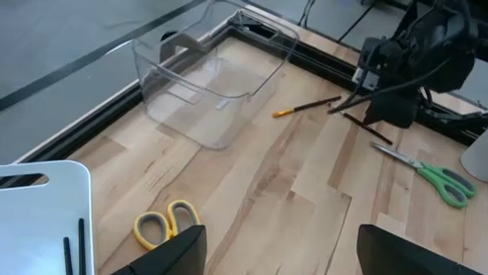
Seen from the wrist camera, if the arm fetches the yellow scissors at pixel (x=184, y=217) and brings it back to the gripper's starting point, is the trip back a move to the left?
No.
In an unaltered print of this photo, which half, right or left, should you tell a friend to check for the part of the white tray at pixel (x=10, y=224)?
Left.
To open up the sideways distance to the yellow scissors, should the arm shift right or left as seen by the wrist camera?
Right.
